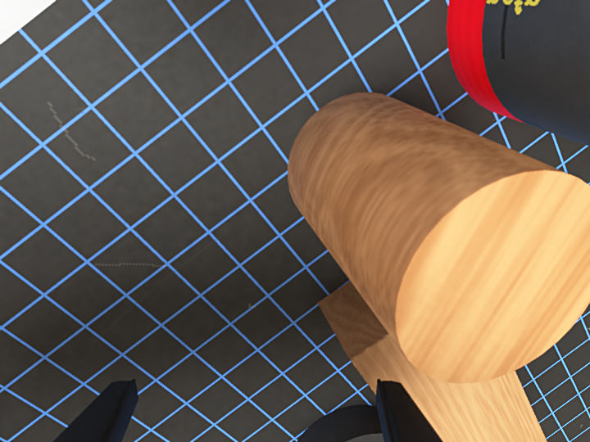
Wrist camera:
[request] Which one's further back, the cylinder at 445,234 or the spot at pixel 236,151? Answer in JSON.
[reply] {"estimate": "spot at pixel 236,151"}
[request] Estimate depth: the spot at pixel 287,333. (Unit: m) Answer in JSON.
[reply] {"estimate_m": 0.154}
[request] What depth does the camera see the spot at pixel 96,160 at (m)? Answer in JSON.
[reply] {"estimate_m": 0.116}
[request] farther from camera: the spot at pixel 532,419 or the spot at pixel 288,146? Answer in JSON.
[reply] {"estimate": "spot at pixel 532,419"}
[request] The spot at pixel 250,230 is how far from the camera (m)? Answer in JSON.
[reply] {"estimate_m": 0.135}
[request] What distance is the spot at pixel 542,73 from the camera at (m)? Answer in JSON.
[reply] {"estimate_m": 0.100}
